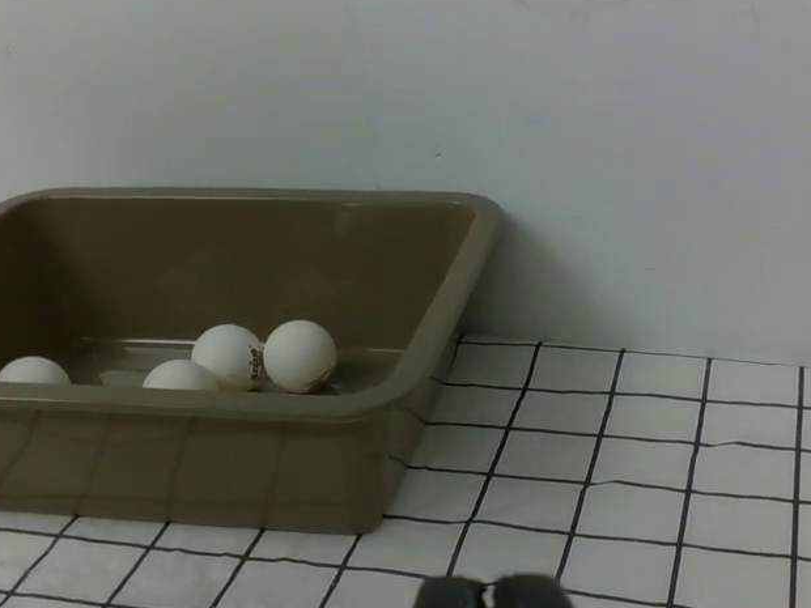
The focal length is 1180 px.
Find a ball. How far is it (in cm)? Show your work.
Pixel: (300, 351)
Endpoints: (263, 356), (336, 356)
Span in the image = 336 - 263 = 73 px
Actual span: about 3.9 cm
Distance = focal length * actual span / span in the image = 1180 * 3.9 / 73 = 63.0 cm
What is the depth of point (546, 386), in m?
0.650
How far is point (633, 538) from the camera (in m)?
0.527
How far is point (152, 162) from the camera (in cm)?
72.4
